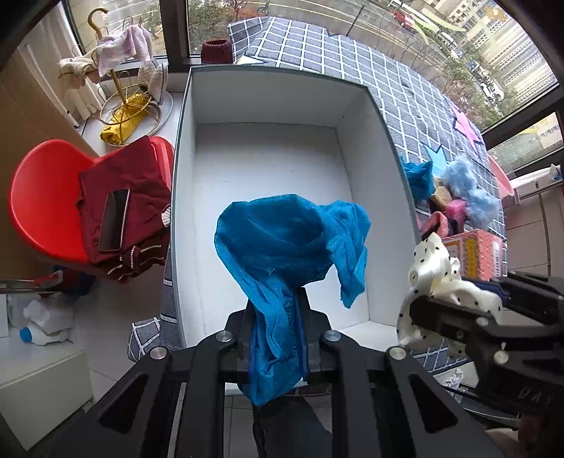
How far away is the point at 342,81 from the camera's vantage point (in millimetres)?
188

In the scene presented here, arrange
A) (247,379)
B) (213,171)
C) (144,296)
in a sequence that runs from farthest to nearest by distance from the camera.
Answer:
1. (144,296)
2. (213,171)
3. (247,379)

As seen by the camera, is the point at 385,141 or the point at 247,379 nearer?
the point at 247,379

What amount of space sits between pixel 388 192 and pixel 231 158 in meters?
0.18

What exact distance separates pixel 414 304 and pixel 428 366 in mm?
277

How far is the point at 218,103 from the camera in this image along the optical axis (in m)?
0.21

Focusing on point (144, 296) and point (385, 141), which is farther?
point (144, 296)

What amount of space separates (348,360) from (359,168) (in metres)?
0.24

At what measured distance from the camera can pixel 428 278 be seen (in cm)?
9.1

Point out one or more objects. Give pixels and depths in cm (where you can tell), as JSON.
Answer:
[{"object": "red chair", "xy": [46, 197]}, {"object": "open white box", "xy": [268, 169], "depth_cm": 25.0}, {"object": "blue cloth", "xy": [293, 247], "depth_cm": 9.8}]

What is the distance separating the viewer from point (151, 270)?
680mm

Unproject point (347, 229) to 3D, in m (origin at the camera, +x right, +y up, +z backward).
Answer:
(0.034, 0.005, -0.099)

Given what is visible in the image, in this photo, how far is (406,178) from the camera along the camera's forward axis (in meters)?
0.17

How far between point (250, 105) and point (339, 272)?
0.23m

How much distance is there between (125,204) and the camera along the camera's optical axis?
42.5cm

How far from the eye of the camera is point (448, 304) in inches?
3.24

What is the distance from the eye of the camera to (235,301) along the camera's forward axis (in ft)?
0.71

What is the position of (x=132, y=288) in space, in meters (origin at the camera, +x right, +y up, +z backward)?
(-0.532, -0.175, -0.655)
